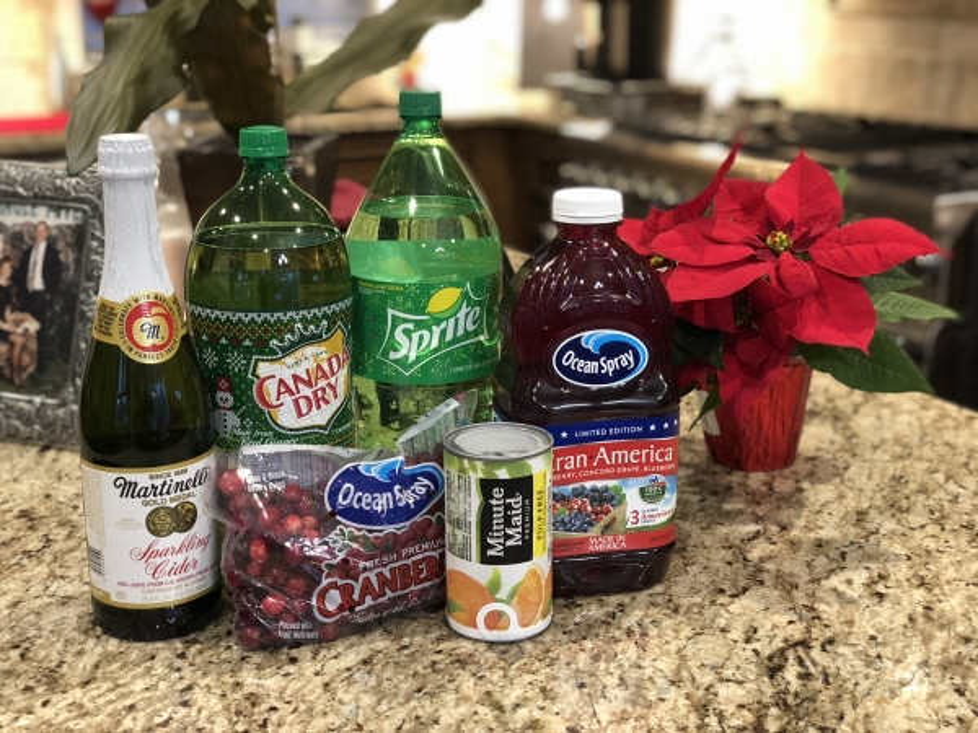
A ruler laid along the red flower pot seen at column 765, row 424 would read about 10 cm.
A ruler laid along the minute maid can seen at column 497, row 531 would read about 14 cm.
Looking at the red flower pot seen at column 765, row 424 and the sprite bottle seen at column 422, row 284, the camera sits closer to the sprite bottle.
